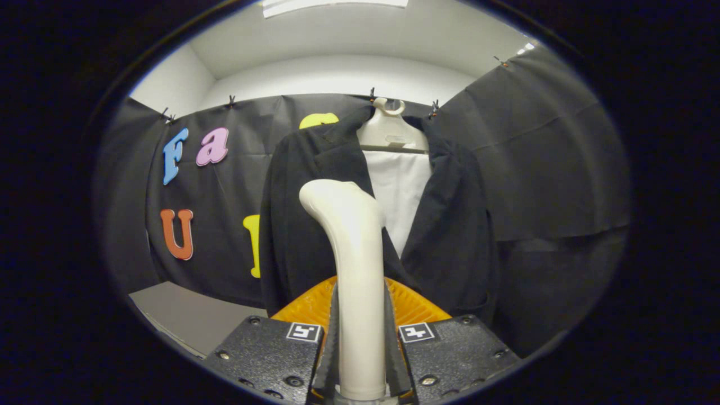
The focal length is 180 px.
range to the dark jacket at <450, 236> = 254 millimetres
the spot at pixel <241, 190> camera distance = 636 millimetres
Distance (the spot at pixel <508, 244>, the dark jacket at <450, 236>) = 413 millimetres
